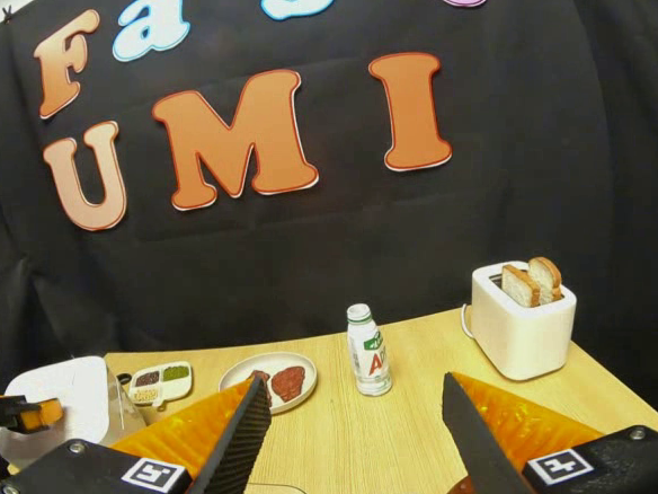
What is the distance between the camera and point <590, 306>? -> 82.9 cm
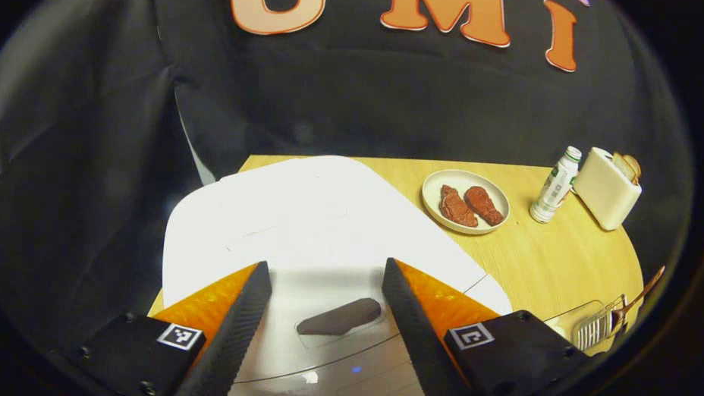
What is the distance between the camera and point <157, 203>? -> 70.4 cm
